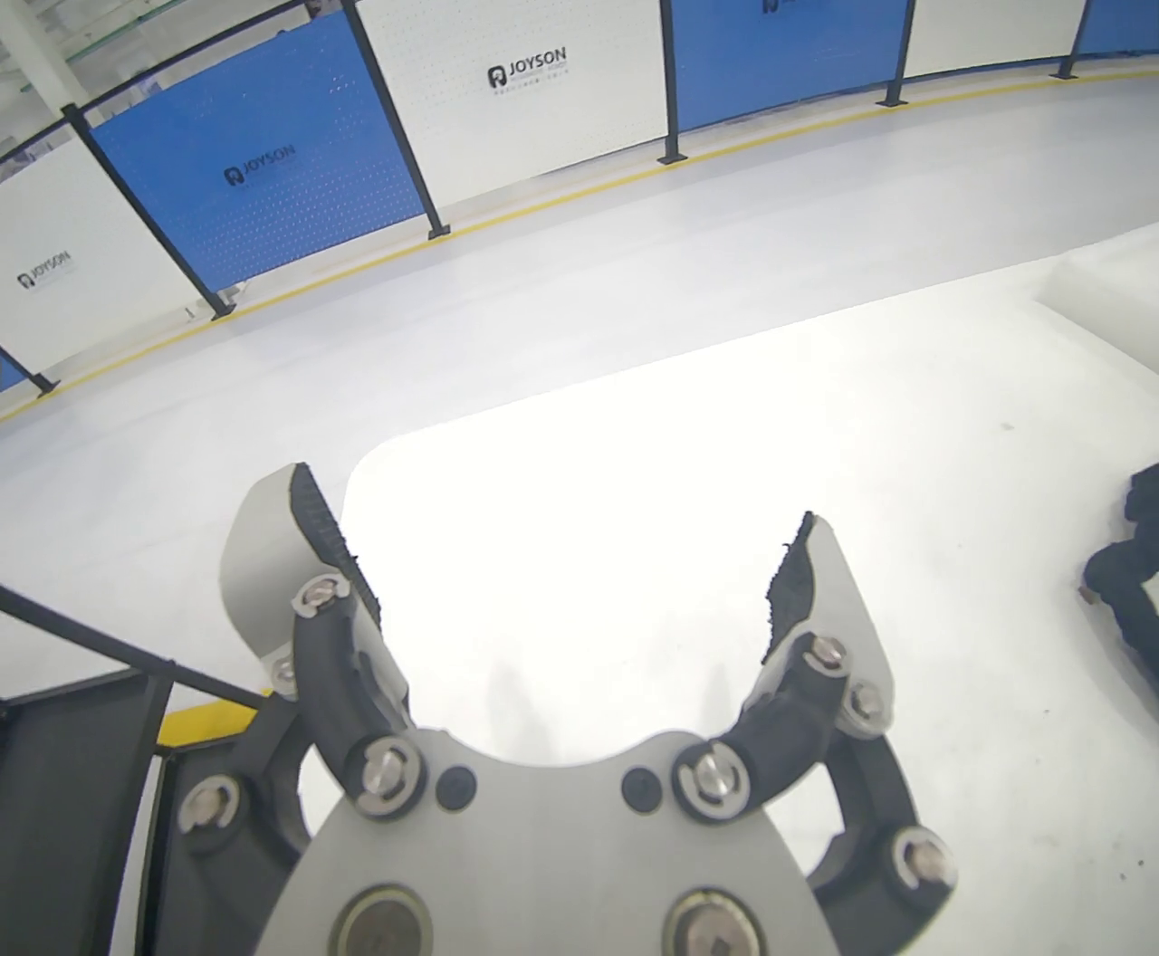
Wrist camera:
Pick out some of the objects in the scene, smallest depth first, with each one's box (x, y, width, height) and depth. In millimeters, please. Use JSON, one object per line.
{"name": "white partition panel", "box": [359, 0, 307, 206], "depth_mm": 2063}
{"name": "blue partition panel", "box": [94, 15, 328, 275], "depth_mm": 2120}
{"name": "blue partition panel", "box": [673, 0, 233, 129], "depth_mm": 2127}

